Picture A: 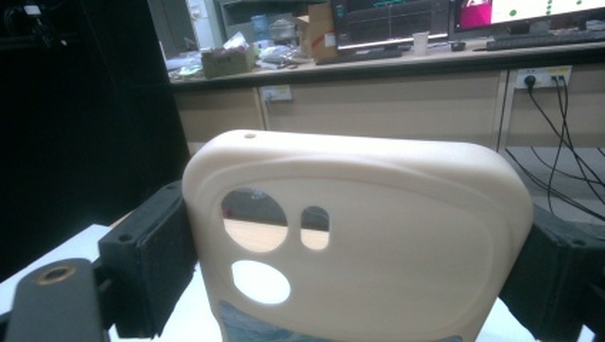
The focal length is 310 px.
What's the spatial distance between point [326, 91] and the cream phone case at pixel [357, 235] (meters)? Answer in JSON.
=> {"estimate_m": 1.60}
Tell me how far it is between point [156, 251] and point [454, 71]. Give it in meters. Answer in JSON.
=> {"estimate_m": 1.50}
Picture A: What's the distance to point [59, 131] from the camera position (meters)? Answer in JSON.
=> {"estimate_m": 1.20}
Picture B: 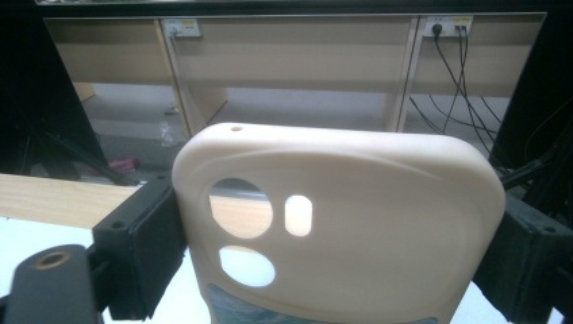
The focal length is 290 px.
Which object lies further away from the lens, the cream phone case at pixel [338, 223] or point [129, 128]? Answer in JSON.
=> {"estimate": "point [129, 128]"}
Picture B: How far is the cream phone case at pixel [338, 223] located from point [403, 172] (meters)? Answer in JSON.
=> {"estimate_m": 0.02}
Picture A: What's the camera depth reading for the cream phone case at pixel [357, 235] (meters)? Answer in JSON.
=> {"estimate_m": 0.07}
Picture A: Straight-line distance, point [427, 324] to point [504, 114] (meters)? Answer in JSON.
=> {"estimate_m": 1.53}
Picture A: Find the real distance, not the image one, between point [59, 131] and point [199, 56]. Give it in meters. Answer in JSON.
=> {"estimate_m": 1.15}
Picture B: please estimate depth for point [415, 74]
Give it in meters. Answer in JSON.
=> {"estimate_m": 1.34}
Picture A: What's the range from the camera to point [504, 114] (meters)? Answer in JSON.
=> {"estimate_m": 1.33}
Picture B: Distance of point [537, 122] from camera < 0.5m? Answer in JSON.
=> {"estimate": false}
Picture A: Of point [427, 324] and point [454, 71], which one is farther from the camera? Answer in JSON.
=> {"estimate": "point [454, 71]"}
